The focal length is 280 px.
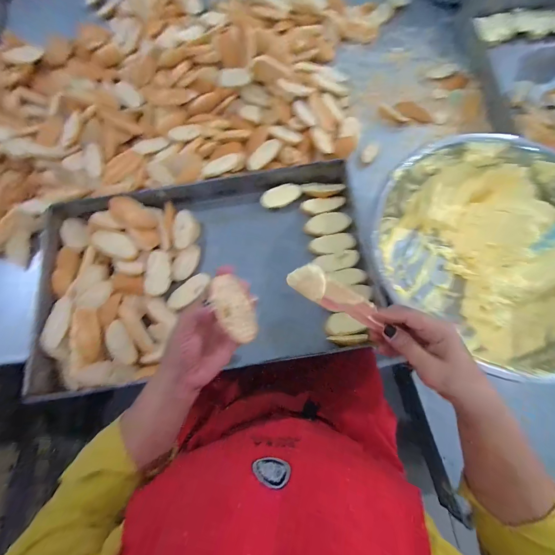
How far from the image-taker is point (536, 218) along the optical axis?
0.465m

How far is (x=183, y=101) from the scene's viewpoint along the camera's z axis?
0.640m

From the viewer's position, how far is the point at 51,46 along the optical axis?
2.359 feet

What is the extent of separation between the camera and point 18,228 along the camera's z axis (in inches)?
23.05

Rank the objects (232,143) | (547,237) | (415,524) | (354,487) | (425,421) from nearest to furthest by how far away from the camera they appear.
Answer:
(415,524) < (354,487) < (547,237) < (232,143) < (425,421)

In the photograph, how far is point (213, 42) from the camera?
660mm

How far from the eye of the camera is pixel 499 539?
282 mm

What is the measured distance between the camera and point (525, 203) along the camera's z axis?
1.592 ft

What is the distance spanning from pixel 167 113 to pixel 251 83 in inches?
8.09

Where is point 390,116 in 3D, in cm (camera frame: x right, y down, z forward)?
(27.1, -38.7, 68.1)

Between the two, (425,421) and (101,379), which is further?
(425,421)

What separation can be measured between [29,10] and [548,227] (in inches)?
67.21

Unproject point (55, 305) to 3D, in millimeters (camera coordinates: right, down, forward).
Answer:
(-390, 49, 498)

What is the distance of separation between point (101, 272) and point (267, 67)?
557 millimetres

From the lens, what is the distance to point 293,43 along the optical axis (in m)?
0.723

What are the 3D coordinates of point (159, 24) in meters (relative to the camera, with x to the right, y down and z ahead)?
(-0.295, -0.632, 0.708)

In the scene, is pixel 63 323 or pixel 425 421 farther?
pixel 425 421

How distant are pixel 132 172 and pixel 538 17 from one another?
1076mm

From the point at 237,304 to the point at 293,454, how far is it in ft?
0.532

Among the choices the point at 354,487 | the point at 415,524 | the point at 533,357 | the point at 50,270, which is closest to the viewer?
the point at 415,524

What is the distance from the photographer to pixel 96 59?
2.287 ft

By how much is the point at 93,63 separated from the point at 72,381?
74.6 centimetres

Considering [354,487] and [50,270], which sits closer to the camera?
[354,487]
